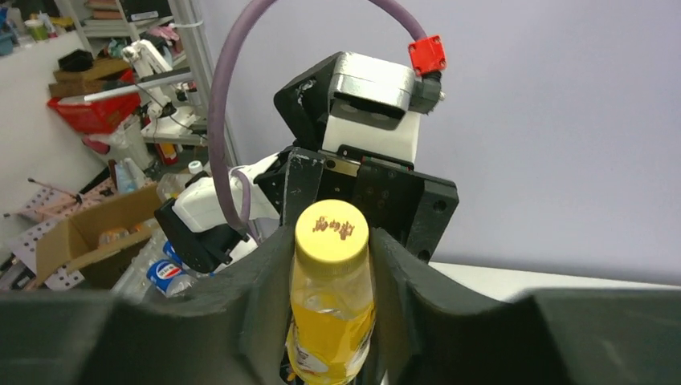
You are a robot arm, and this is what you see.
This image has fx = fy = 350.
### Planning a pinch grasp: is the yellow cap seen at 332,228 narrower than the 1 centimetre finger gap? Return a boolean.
false

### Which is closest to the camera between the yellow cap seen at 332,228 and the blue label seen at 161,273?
The yellow cap is nearer the lens.

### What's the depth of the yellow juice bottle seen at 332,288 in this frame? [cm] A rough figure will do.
14 centimetres or so.

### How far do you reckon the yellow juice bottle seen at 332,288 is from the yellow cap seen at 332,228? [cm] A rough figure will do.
Roughly 3 centimetres.

